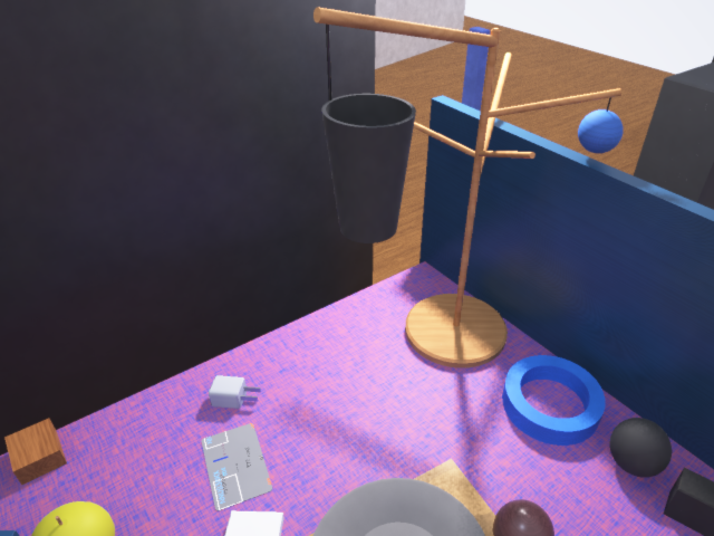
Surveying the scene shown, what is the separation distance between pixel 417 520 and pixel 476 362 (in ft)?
0.694

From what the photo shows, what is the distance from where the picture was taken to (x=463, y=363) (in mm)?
646

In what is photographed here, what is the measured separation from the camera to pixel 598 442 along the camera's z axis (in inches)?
22.26

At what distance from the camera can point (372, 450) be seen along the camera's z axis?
0.565 metres

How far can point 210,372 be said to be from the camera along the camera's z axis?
657 mm

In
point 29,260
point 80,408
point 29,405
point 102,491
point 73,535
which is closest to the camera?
point 73,535

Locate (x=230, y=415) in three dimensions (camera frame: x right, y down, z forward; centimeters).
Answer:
(-13.7, 16.1, 60.6)

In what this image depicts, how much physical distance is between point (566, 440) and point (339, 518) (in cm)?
24.8

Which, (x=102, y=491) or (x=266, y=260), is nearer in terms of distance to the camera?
(x=102, y=491)

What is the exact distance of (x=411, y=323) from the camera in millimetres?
700

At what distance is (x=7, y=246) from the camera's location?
633mm

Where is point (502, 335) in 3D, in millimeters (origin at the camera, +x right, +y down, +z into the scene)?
(184, 85, 679)

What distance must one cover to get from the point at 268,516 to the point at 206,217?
0.412 m

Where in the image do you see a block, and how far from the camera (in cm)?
[35, 451], 54.9 cm

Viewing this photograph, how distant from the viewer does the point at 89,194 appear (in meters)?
0.656

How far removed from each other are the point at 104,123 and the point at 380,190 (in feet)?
1.239

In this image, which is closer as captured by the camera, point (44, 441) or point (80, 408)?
point (44, 441)

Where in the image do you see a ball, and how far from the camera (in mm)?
[600,131], 517 mm

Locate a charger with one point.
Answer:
(230, 392)

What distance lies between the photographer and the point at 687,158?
1.135m
